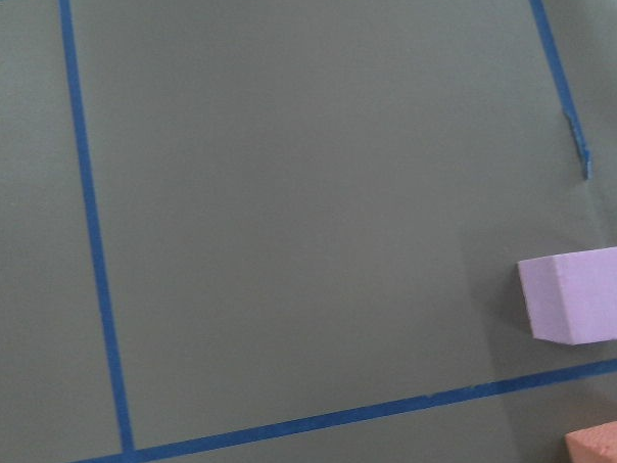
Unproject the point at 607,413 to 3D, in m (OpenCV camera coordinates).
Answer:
(0.226, 0.137, 0.355)

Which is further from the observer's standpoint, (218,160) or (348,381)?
(218,160)

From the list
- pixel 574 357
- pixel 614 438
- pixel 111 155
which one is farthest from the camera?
pixel 111 155

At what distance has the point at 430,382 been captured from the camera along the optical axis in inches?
14.26

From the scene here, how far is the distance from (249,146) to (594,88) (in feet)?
0.946

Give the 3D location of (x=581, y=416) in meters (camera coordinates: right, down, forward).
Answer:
(0.206, 0.140, 0.355)

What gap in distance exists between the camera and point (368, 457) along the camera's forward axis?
0.356m

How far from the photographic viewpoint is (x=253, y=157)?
39.3 centimetres

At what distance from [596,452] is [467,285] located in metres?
0.139

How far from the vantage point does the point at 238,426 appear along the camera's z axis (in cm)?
36.2

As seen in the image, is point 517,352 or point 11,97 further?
point 11,97

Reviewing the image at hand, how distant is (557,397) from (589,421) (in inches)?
1.17

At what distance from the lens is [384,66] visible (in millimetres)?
400

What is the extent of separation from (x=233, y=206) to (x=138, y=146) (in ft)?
0.315

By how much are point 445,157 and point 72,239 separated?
0.313m

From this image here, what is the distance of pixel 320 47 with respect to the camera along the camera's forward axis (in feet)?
1.328

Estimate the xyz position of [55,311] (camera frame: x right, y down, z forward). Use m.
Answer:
(-0.203, 0.064, 0.379)

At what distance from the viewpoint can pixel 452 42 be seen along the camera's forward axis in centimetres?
40.2

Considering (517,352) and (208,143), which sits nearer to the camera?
(517,352)

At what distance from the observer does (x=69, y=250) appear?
0.386 metres

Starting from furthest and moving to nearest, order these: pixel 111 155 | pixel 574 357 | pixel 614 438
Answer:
pixel 111 155
pixel 574 357
pixel 614 438

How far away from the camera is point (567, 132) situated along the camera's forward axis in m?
0.387

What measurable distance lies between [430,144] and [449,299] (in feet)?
0.415
